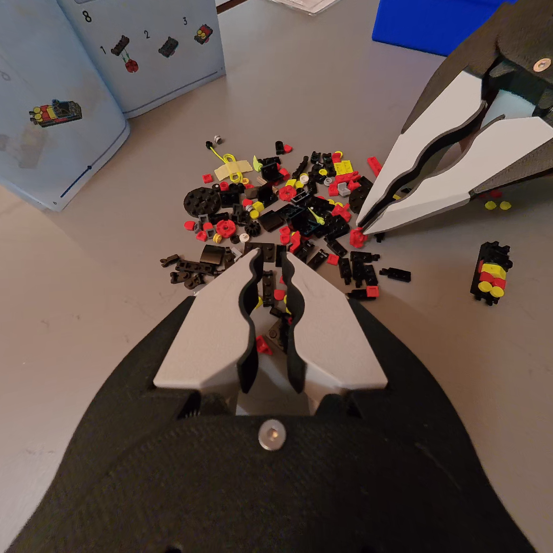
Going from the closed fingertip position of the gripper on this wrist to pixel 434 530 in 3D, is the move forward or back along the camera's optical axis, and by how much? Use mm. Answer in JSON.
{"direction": "back", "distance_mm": 114}

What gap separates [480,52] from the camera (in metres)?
0.131

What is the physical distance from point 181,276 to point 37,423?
4.69 inches

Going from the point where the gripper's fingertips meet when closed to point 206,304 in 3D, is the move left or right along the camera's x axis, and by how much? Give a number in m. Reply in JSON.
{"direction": "left", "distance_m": 0.028}

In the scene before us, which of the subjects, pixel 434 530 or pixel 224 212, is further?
pixel 224 212

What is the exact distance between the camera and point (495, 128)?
12.7cm

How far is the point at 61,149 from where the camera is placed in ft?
0.635

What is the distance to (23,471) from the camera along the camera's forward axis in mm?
130

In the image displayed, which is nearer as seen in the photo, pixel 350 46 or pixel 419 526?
pixel 419 526

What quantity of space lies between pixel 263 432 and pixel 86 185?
0.264 m

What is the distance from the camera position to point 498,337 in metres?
0.164

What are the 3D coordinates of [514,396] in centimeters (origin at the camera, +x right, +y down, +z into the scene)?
(15.4, 7.7, 14.9)

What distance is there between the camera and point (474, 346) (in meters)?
0.162

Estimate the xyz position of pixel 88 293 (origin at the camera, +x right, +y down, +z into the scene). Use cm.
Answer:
(-14.0, 1.2, 17.3)

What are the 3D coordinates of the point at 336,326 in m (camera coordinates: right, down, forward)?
(0.021, 0.018, 0.082)

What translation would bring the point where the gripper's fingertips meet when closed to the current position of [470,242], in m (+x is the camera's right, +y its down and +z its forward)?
(0.164, -0.014, 0.043)

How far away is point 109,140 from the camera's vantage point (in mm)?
222

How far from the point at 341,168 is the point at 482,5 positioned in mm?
265

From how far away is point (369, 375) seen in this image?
0.219 ft

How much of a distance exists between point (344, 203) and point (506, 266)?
5.12 inches

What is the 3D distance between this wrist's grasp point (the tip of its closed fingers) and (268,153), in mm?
138

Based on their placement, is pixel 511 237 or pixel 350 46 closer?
pixel 511 237

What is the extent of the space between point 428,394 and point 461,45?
0.194 m

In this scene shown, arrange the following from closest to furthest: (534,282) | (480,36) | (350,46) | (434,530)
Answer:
(434,530), (480,36), (534,282), (350,46)

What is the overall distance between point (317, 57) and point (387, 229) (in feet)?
0.953

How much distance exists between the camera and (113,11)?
0.196 m

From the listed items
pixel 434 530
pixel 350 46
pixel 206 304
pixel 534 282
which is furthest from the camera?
pixel 350 46
